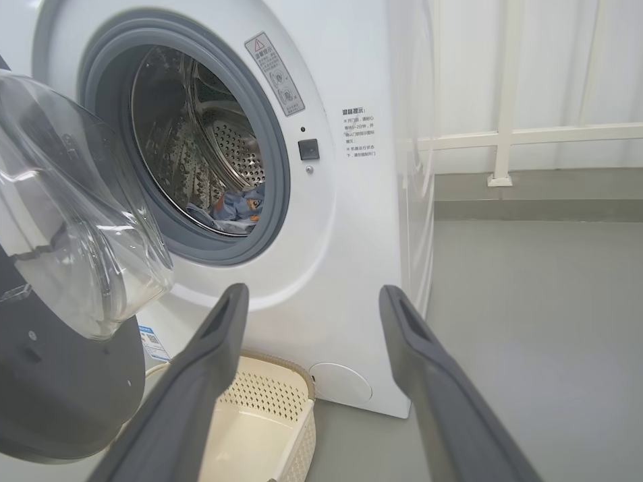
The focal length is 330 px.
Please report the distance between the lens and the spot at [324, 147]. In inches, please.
14.9 in
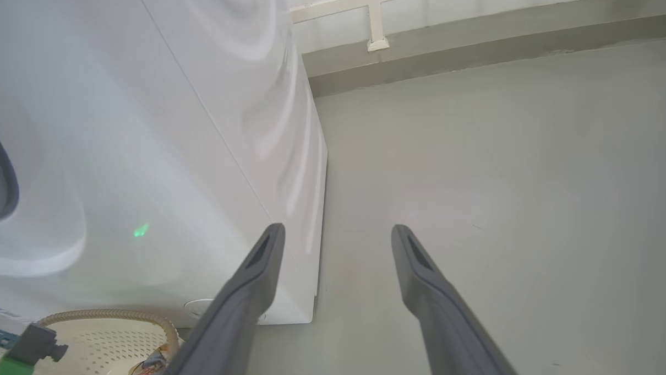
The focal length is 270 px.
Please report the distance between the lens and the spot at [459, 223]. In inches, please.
19.8 in
